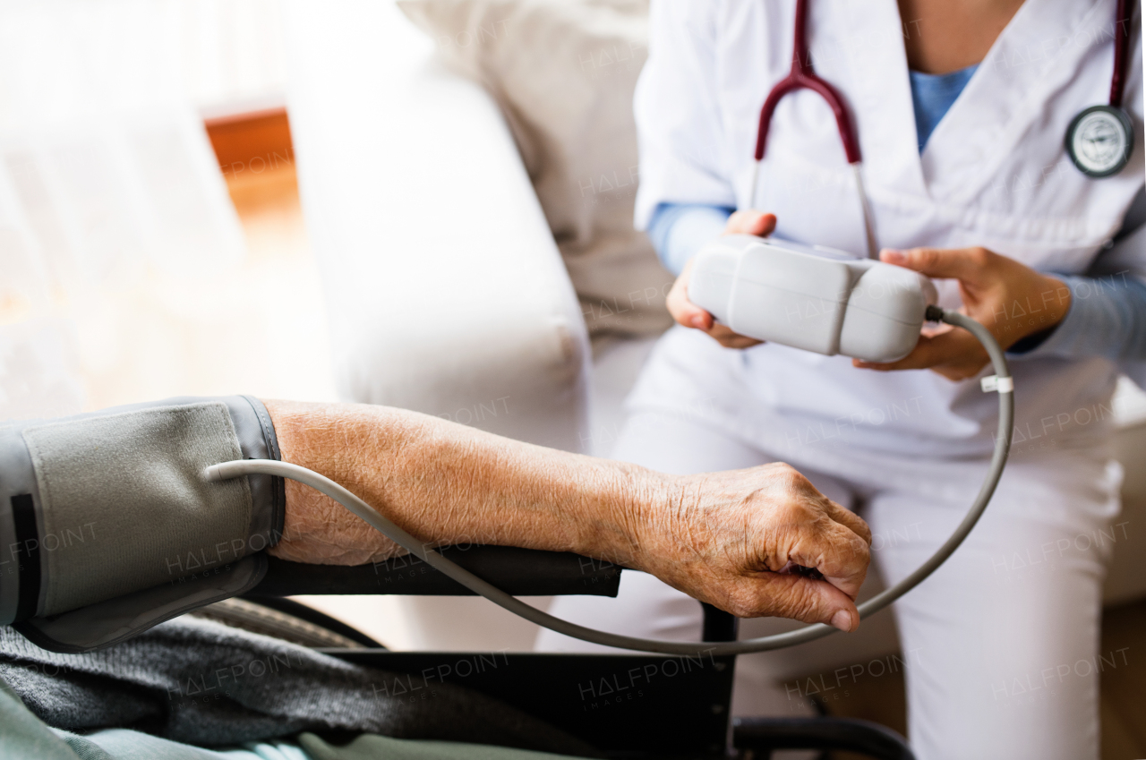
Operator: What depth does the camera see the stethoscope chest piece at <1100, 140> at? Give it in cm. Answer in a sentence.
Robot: The z-distance from the camera to the stethoscope chest piece at <1100, 140> is 64.6 cm.
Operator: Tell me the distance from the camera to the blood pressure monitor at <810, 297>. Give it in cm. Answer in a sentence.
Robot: The depth of the blood pressure monitor at <810, 297> is 60.2 cm.
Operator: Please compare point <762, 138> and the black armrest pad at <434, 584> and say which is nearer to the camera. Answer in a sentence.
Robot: Depth-wise, of point <762, 138> and the black armrest pad at <434, 584>, the nearer is the black armrest pad at <434, 584>.
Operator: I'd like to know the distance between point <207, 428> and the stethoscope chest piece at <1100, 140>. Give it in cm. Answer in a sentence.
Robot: Point <207, 428> and the stethoscope chest piece at <1100, 140> are 54.3 cm apart.
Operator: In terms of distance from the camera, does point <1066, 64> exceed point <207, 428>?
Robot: Yes.
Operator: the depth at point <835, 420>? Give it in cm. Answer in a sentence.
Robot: The z-distance from the camera to point <835, 420> is 76.2 cm.
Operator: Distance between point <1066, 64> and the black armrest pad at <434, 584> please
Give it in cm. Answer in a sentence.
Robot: The vector from point <1066, 64> to the black armrest pad at <434, 584> has a length of 48.9 cm.
